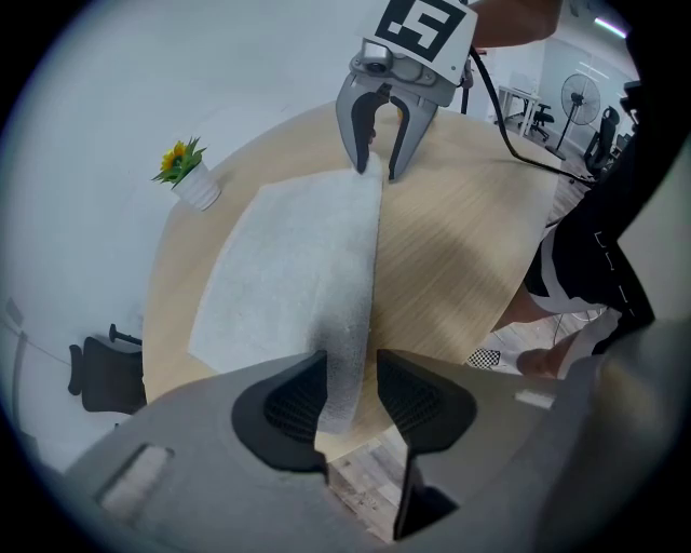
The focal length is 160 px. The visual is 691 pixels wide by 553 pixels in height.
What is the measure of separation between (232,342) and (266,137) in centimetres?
76.1

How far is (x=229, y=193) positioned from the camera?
1.050 feet

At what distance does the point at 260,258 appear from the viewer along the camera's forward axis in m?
0.186

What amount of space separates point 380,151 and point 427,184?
120 millimetres

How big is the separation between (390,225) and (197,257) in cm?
32.9

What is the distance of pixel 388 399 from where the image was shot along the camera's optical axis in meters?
0.086

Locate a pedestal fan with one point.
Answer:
[569, 102]

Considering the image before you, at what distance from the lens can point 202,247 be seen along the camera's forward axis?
244 mm

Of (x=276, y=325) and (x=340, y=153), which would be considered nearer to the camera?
(x=276, y=325)

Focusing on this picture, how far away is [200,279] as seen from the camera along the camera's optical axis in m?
0.204

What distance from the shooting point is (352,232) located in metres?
0.169

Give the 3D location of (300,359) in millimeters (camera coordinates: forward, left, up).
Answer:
(95, 31, -56)

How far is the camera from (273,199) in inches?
9.54

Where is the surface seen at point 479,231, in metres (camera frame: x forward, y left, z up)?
(0.137, -0.133, 0.042)

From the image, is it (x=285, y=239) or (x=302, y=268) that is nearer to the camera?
(x=302, y=268)

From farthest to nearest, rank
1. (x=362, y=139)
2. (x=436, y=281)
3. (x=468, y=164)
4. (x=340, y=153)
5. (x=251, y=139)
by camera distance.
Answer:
(x=251, y=139), (x=340, y=153), (x=468, y=164), (x=362, y=139), (x=436, y=281)

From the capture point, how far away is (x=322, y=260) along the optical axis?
16.2 centimetres

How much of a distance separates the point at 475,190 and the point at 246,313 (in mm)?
305
